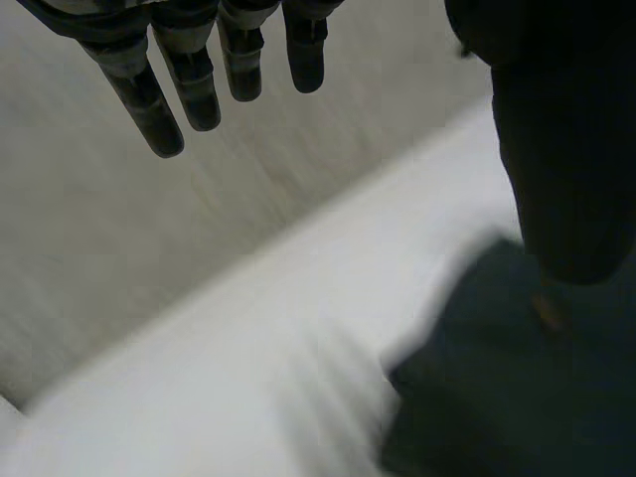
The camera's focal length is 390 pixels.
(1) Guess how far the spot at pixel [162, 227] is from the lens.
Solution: approx. 0.691 m
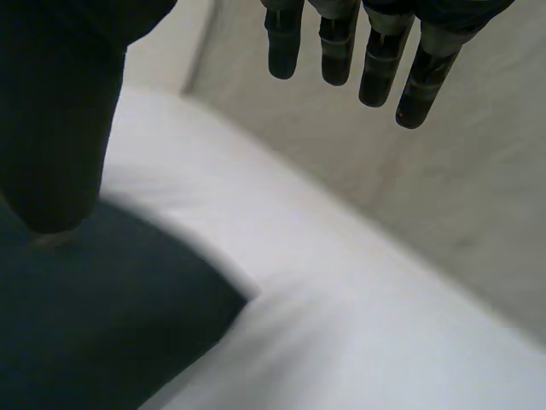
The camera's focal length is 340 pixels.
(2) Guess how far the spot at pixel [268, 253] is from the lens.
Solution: approx. 0.429 m
